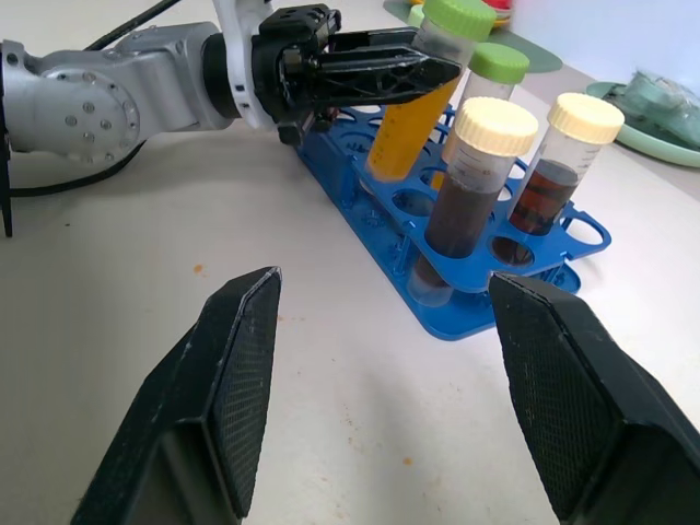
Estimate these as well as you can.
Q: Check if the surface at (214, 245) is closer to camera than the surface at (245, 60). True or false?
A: False
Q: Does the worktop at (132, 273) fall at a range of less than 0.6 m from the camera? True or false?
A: True
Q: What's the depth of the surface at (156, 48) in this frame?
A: I'd say 0.230 m.
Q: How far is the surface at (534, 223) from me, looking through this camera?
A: Depth: 0.247 m.
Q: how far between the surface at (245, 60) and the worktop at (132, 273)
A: Straight line: 0.127 m.
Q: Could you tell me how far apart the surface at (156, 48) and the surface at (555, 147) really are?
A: Somewhere around 0.217 m.
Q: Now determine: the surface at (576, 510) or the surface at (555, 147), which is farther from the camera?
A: That would be the surface at (555, 147).
